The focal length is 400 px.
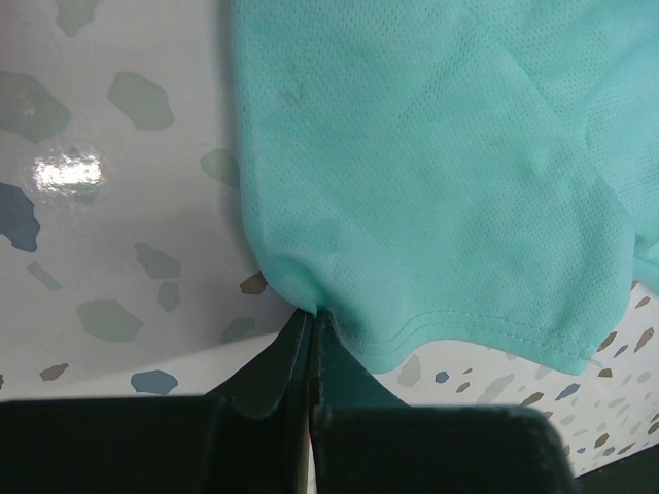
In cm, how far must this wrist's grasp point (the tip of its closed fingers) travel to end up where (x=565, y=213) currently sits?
10.2

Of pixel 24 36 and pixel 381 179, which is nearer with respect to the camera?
pixel 24 36

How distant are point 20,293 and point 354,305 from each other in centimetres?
10.2

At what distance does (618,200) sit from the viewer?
0.15 m

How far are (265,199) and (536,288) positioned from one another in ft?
0.38

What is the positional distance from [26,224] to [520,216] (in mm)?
157

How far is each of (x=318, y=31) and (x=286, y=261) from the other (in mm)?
67

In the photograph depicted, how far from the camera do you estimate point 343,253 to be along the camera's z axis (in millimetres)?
135

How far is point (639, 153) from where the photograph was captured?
15.5 cm

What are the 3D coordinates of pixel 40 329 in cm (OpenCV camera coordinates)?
(-8.9, 2.4, 11.9)

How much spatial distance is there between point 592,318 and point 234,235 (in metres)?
0.15

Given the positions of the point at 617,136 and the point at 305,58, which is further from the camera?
the point at 617,136

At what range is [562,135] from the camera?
0.14 metres

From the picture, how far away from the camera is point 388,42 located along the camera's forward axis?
10.8cm

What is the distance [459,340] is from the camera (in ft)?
0.58

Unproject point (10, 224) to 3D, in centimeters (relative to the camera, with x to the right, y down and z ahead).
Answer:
(-8.4, -0.7, 10.3)

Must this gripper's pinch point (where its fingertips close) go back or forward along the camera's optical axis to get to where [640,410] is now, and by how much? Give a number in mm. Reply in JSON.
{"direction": "forward", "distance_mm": 173}

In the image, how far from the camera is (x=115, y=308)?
12.4cm

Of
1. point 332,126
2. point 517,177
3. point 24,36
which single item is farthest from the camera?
point 517,177

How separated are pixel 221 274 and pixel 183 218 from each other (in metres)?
0.02

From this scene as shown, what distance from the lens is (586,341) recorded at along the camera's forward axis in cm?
17.0

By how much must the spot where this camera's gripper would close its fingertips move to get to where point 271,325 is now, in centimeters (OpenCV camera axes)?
(-1.6, 0.3, 0.0)

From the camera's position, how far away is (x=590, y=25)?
4.89 inches

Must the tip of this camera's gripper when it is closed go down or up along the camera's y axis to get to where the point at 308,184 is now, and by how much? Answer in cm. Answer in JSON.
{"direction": "up", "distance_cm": 4.4}

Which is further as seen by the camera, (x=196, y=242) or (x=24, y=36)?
(x=196, y=242)

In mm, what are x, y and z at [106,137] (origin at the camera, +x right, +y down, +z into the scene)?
(-58, -28, 100)

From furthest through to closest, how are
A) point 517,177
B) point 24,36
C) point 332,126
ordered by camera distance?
1. point 517,177
2. point 332,126
3. point 24,36
